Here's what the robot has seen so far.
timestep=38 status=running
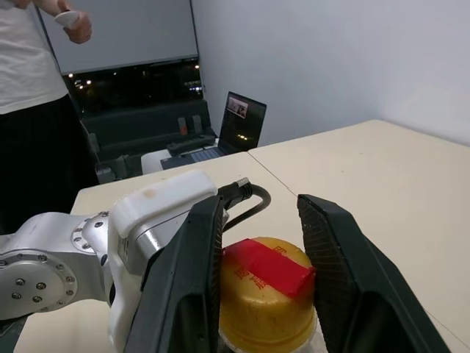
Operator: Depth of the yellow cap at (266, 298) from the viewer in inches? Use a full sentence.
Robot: In camera coordinates, the yellow cap at (266, 298) has a depth of 3.0 inches.
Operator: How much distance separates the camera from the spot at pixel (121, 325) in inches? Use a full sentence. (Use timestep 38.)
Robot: The spot at pixel (121, 325) has a depth from the camera of 5.3 inches.
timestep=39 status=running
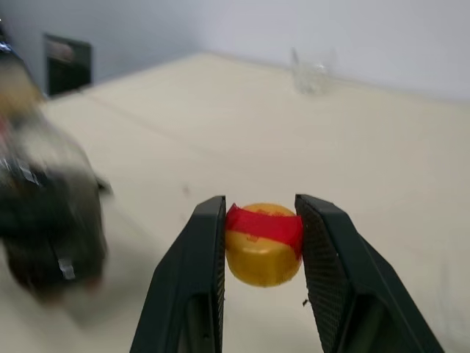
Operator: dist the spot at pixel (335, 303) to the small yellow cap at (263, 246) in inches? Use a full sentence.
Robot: The 3D distance between the spot at pixel (335, 303) and the small yellow cap at (263, 246) comes to 0.9 inches.
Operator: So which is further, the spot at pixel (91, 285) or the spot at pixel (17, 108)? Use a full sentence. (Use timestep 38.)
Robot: Of the two, the spot at pixel (91, 285) and the spot at pixel (17, 108), the farther is the spot at pixel (17, 108).
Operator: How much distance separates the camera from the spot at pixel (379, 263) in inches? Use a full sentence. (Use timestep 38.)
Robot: The distance from the camera to the spot at pixel (379, 263) is 2.5 inches.
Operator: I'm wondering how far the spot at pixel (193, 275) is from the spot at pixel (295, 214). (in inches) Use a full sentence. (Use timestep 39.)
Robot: The Euclidean distance from the spot at pixel (295, 214) to the spot at pixel (193, 275) measures 1.6 inches.
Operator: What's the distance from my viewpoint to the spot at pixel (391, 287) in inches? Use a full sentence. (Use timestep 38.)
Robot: The distance between the camera and the spot at pixel (391, 287) comes out to 2.4 inches.
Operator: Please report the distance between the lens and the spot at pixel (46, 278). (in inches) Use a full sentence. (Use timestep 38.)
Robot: The spot at pixel (46, 278) is at a depth of 7.6 inches.
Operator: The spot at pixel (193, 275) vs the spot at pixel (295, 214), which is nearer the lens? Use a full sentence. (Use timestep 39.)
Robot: Between the spot at pixel (193, 275) and the spot at pixel (295, 214), the one that comes first in depth is the spot at pixel (193, 275).
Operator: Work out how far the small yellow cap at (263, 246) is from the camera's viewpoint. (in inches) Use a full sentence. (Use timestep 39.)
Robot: The distance from the camera to the small yellow cap at (263, 246) is 3.2 inches.
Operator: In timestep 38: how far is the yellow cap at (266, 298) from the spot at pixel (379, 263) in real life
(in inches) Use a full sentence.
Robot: The 3D distance between the spot at pixel (379, 263) and the yellow cap at (266, 298) comes to 1.2 inches.
